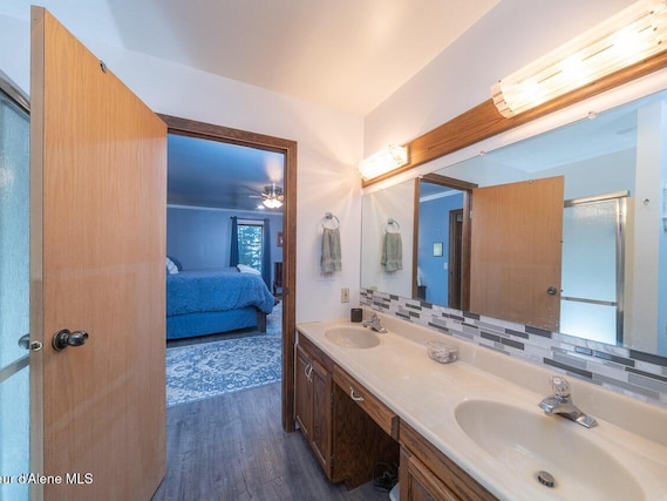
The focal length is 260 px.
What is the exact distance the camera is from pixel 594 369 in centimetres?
78

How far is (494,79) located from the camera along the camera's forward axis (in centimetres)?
112

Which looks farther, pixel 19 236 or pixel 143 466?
pixel 143 466

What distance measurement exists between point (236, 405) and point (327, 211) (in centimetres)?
180

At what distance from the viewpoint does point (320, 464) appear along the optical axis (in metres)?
1.55

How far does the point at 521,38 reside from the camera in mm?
1008

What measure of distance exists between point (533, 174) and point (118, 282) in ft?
5.86

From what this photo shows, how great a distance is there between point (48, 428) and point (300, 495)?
46.3 inches

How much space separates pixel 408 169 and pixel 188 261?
6430 mm

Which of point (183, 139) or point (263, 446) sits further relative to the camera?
point (183, 139)

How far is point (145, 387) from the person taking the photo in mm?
1399

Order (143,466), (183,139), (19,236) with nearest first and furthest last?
(19,236) → (143,466) → (183,139)

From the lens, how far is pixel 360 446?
4.75 feet

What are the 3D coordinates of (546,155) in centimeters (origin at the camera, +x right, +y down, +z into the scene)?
(83, -37, 96)

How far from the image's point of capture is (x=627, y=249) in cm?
74

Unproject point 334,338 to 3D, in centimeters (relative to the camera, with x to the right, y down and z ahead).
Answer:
(2, 60, 180)

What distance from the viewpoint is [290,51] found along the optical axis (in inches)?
57.8

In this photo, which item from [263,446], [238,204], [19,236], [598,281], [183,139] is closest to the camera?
[598,281]

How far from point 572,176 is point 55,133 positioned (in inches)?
67.7

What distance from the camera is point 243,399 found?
236cm

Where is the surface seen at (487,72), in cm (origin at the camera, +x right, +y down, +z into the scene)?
(70, -81, 115)

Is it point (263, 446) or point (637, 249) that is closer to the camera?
point (637, 249)

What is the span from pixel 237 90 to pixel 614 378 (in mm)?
2306
